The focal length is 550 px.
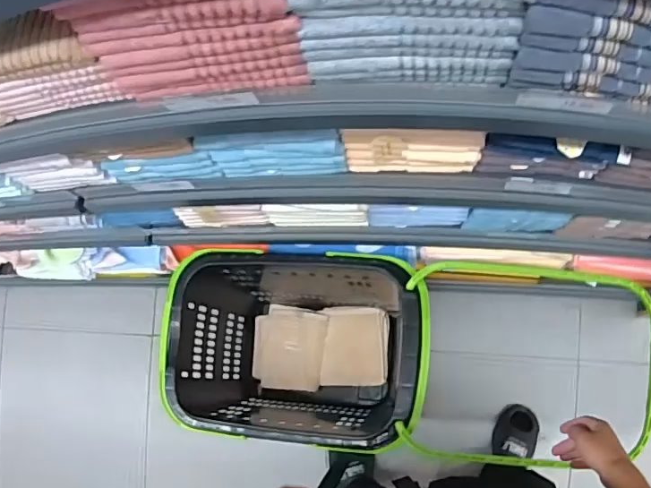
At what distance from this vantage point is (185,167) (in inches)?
31.75

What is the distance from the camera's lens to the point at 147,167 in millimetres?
812

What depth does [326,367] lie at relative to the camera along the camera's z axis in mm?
1381

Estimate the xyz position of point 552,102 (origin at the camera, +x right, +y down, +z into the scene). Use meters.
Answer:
(0.227, -0.152, 0.512)

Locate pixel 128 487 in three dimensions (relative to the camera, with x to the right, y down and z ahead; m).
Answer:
(-0.605, 0.717, 1.465)

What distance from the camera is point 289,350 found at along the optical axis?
1.42 meters

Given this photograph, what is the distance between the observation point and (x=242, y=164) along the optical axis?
791 mm

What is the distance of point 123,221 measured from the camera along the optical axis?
112.0cm

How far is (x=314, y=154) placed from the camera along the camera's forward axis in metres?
0.73

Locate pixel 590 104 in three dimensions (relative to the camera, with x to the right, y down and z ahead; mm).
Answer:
(270, -155, 511)

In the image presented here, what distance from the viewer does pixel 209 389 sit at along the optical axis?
126.4 cm

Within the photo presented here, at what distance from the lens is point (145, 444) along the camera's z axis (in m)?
1.47

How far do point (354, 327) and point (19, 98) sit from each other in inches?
39.66
